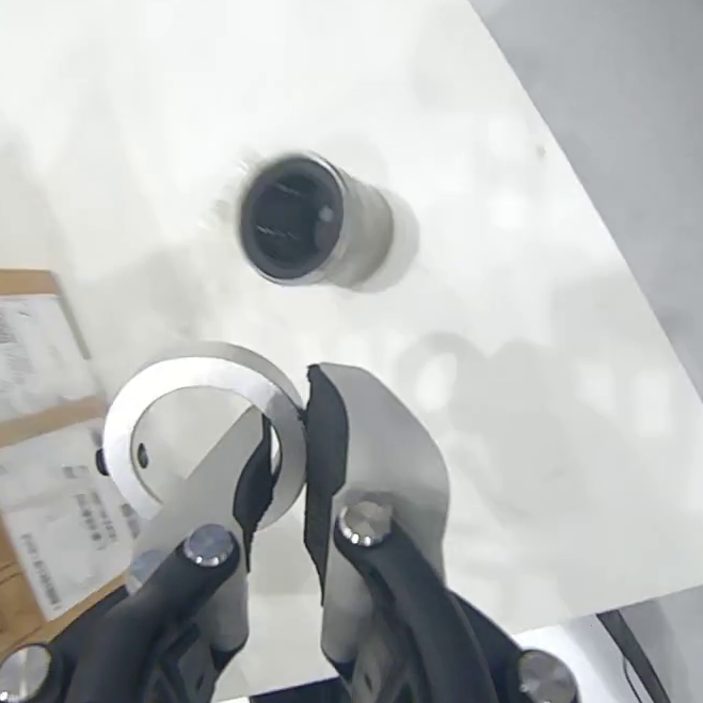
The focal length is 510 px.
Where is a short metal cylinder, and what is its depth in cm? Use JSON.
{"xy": [310, 224], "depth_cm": 25.4}
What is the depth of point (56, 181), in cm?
34.0
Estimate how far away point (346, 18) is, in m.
0.238
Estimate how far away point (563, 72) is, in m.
0.676
